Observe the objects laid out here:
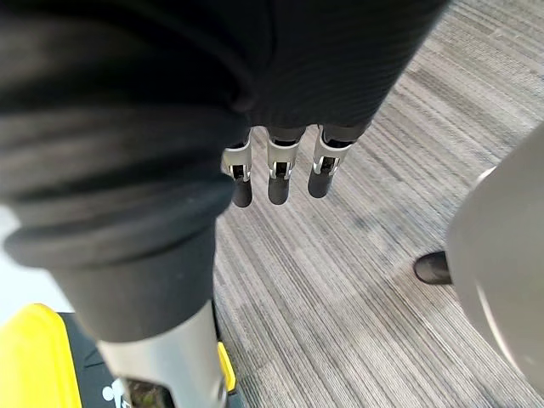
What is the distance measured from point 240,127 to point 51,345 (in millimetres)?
428

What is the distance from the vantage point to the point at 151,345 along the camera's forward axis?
2.50 inches

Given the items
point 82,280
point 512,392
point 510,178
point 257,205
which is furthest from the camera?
point 257,205

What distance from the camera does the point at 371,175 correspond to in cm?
59.7

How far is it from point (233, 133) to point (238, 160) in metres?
0.07

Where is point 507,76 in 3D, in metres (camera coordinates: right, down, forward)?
(0.506, -0.289, 0.520)

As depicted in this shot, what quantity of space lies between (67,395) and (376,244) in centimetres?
56.6

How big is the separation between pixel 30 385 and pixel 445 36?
996 mm

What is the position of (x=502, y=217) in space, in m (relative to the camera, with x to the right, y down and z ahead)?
(0.169, 0.002, 0.179)

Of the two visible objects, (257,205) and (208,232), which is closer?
(208,232)

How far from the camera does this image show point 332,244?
0.60 metres

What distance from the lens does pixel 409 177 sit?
1.842 ft

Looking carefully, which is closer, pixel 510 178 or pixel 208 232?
pixel 208 232

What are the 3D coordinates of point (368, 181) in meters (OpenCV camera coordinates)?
(0.244, -0.078, 0.597)

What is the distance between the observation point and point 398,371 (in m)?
0.50

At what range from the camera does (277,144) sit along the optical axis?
0.13 metres

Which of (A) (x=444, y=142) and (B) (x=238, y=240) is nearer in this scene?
(A) (x=444, y=142)

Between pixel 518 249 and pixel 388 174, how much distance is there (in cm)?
44.0

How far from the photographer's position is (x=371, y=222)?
1.885ft

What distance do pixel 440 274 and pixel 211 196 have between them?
1.805ft

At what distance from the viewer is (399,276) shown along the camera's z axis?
0.53m

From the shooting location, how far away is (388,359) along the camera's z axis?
0.51 meters

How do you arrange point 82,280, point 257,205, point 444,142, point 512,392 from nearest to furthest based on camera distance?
1. point 82,280
2. point 512,392
3. point 444,142
4. point 257,205
